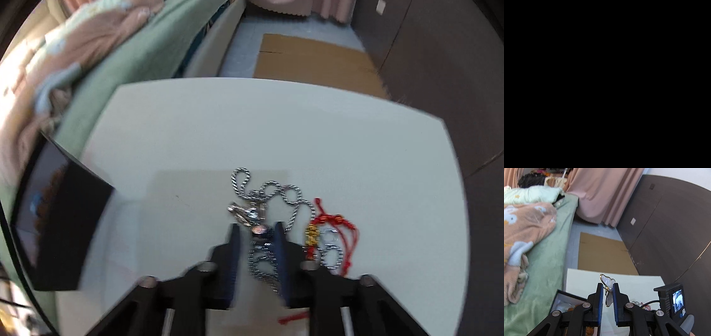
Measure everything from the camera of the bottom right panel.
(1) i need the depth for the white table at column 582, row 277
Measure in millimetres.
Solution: 295 millimetres
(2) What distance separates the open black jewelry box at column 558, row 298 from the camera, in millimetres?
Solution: 184 millimetres
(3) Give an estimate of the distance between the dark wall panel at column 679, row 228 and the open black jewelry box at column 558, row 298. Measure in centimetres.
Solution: 94.7 centimetres
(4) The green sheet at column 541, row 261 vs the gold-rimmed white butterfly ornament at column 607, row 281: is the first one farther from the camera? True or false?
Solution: true
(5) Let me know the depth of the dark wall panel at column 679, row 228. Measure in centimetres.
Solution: 68.9 centimetres
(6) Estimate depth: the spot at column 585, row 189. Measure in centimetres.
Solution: 123.3 centimetres
